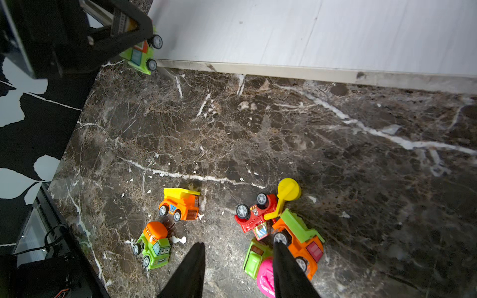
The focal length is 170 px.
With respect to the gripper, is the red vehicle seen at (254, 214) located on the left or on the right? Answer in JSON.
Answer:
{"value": "right"}
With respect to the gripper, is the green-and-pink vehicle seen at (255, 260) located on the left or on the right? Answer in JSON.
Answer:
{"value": "right"}
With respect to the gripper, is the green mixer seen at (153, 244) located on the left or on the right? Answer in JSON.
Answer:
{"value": "left"}
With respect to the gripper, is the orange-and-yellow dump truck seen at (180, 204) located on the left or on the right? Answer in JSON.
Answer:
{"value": "left"}
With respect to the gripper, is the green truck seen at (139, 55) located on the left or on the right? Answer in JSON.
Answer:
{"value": "left"}
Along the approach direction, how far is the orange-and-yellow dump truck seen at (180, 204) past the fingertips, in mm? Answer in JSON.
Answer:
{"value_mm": 96}
